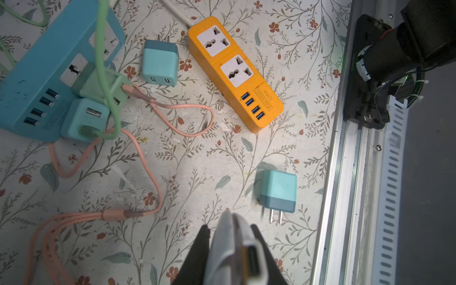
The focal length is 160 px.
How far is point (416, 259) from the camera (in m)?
0.245
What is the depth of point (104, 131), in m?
0.201
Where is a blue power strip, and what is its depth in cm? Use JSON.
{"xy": [41, 88], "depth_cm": 15.2}
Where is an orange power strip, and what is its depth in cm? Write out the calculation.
Pixel: (247, 92)
Edge pixels: (195, 24), (270, 122)
Apparent size = √((270 − 195)² + (122 − 24)²) = 123 px
Physical size ≈ 15.8 cm
Distance = focal length × physical size / apparent size = 160 × 15.8 / 123 = 20.6 cm
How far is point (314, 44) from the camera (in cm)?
27.8
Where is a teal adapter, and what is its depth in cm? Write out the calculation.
Pixel: (279, 183)
Edge pixels: (259, 195), (296, 198)
Apparent size = √((296 − 259)² + (198 − 195)²) = 37 px
Physical size ≈ 4.5 cm
Distance = focal length × physical size / apparent size = 160 × 4.5 / 37 = 19.5 cm
